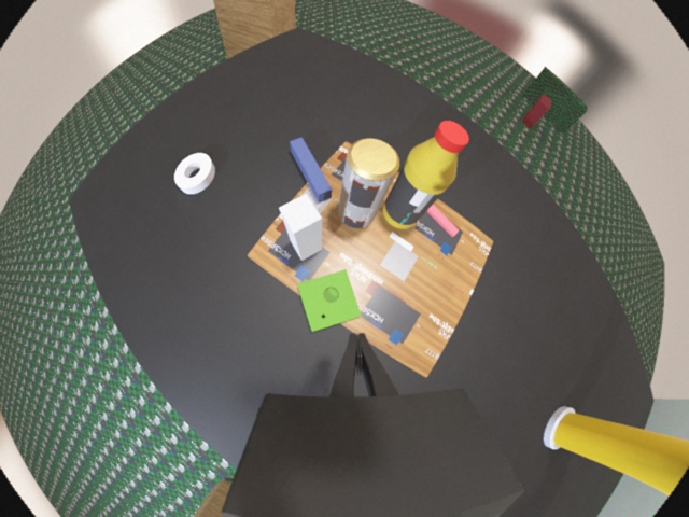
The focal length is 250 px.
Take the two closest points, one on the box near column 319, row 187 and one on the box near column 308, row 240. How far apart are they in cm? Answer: 4.4 cm
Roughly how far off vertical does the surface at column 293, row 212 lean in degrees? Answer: 90 deg
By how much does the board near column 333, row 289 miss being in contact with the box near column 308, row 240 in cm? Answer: 3.0 cm
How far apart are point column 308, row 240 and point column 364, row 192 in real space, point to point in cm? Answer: 8.1 cm
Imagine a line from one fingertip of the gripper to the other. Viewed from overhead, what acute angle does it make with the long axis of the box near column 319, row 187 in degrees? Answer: 63 deg
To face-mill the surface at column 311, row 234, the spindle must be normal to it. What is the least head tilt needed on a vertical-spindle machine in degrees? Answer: 90 deg
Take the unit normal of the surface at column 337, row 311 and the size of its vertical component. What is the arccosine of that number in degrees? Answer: 0 deg
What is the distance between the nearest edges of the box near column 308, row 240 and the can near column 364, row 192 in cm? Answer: 4.5 cm
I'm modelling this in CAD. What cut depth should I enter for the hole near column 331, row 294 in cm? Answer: 0.6 cm
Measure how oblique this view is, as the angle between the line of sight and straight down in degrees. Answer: 15 deg
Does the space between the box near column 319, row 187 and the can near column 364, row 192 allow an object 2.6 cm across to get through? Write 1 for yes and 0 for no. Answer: 0
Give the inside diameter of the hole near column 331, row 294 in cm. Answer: 2.0 cm
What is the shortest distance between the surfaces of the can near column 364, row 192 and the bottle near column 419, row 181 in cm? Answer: 1.3 cm
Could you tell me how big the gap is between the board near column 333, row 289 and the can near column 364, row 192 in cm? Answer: 6.1 cm
